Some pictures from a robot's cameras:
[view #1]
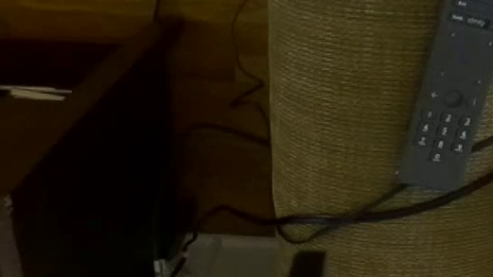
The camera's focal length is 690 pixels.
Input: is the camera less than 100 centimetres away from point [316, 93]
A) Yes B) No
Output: A
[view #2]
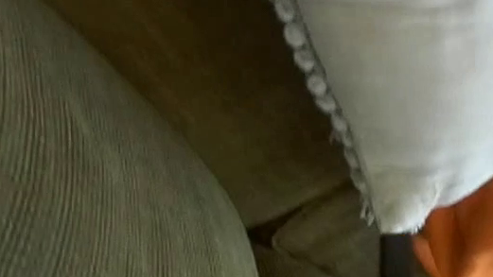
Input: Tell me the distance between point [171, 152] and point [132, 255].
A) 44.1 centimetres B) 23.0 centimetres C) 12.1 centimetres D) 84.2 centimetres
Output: C
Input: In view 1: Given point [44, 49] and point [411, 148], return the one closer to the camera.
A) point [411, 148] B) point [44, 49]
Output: A
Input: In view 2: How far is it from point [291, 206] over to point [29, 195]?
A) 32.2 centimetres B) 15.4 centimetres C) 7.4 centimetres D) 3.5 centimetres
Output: A
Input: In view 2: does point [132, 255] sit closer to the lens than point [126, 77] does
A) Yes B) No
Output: A
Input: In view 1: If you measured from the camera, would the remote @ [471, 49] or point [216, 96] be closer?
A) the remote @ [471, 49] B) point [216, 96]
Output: A
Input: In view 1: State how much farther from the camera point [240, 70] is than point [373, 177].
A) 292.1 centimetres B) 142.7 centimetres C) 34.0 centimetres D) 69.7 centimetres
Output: D
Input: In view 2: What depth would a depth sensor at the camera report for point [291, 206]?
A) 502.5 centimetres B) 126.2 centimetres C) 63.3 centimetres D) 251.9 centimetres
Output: C
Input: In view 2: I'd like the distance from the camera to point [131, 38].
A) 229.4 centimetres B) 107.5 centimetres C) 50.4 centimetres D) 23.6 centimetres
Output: C
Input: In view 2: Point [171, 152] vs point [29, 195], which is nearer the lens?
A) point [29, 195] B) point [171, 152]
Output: A
